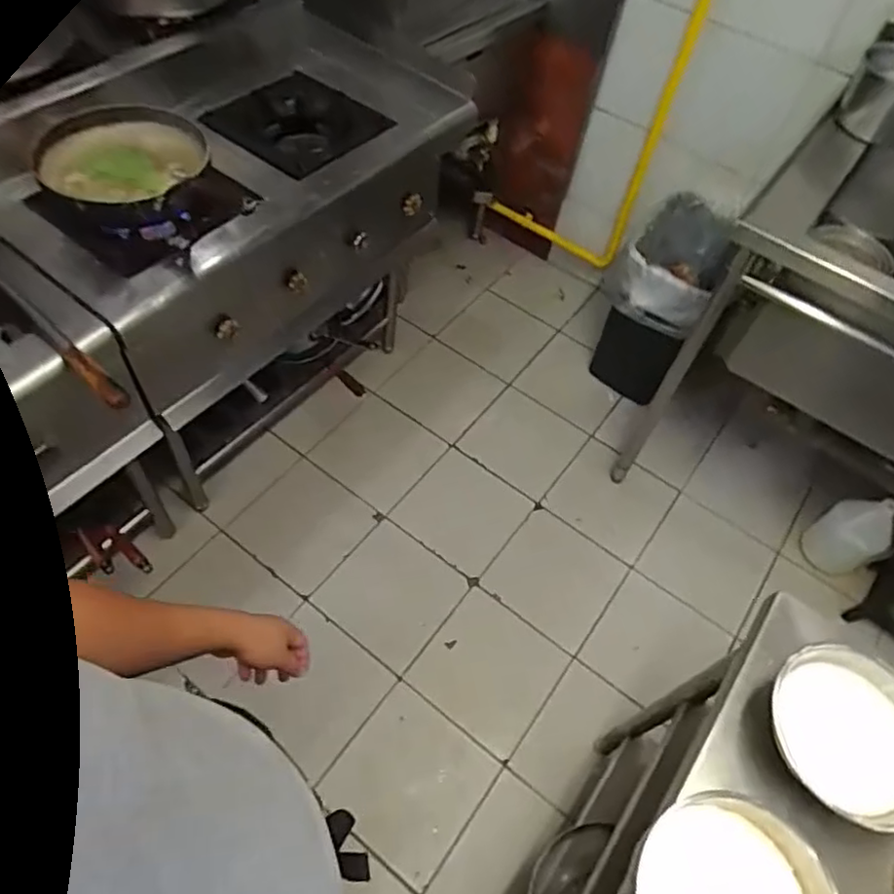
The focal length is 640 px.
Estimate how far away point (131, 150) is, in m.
1.208
